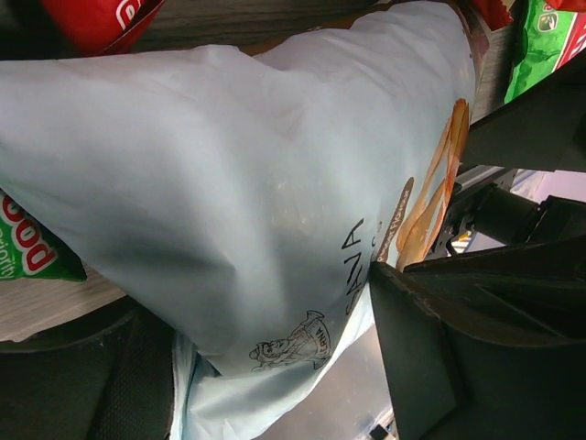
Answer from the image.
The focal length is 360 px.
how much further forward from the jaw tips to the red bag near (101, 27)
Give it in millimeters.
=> 6 mm
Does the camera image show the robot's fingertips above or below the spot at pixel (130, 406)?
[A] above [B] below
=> [A] above
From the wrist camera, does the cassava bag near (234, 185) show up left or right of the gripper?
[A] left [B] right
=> [A] left
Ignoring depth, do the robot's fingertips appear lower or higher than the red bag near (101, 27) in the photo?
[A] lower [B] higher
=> [A] lower
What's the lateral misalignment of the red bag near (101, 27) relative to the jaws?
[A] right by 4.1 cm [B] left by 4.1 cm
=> [B] left by 4.1 cm
